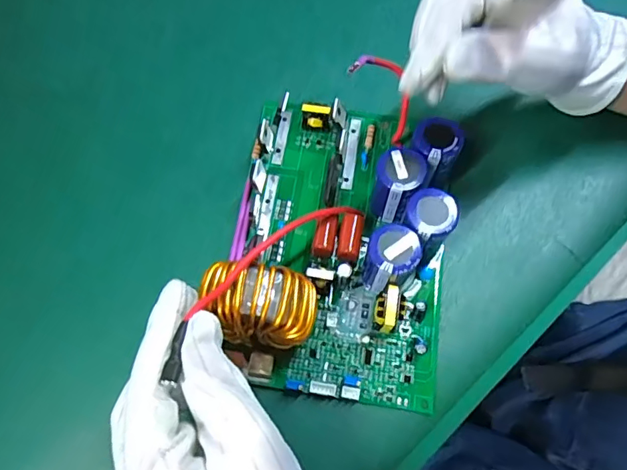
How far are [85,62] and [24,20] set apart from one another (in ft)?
0.241

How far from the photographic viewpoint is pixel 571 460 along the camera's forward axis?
0.401m

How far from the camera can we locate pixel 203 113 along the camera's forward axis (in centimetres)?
35.9

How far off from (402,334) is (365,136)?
14.0cm

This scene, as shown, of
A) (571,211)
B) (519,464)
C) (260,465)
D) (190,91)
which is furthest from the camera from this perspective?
(519,464)

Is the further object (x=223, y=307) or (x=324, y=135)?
(x=324, y=135)

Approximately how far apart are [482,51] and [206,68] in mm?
213

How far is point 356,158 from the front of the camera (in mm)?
343

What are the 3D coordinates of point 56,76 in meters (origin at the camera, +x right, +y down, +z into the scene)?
(-0.199, -0.122, 0.378)

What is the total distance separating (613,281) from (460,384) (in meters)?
0.228

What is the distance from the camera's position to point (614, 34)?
0.282 metres

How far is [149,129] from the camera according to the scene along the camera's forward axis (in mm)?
361

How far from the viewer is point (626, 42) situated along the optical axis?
11.20 inches

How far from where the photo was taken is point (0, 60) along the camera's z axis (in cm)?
38.9

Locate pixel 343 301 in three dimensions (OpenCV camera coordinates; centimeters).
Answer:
(1.9, 4.2, 30.8)

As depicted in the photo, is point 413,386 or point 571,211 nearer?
point 413,386

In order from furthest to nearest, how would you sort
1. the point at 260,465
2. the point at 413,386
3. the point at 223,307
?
1. the point at 413,386
2. the point at 223,307
3. the point at 260,465

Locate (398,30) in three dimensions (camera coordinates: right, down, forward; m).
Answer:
(0.068, -0.164, 0.391)

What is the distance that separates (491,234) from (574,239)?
53mm

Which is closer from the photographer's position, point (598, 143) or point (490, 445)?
point (598, 143)

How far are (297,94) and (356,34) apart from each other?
0.077 meters

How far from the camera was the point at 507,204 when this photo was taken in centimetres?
33.7

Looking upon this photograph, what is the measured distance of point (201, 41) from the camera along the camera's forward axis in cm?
37.9
